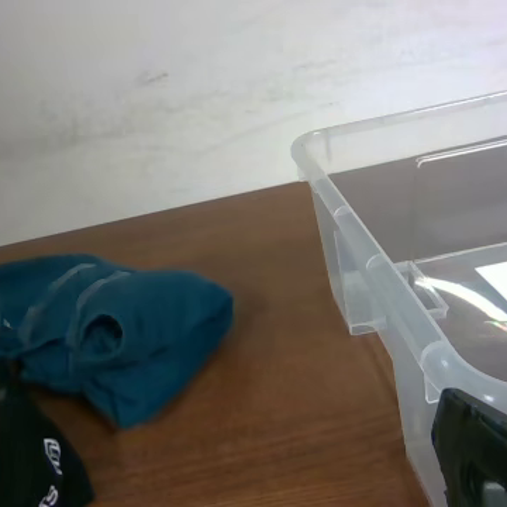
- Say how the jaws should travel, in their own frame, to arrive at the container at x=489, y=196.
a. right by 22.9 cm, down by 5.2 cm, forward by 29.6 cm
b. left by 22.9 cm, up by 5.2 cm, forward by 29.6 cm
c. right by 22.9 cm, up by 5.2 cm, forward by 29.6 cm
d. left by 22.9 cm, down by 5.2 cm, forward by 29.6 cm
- a
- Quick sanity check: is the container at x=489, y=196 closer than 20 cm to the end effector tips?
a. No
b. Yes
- a
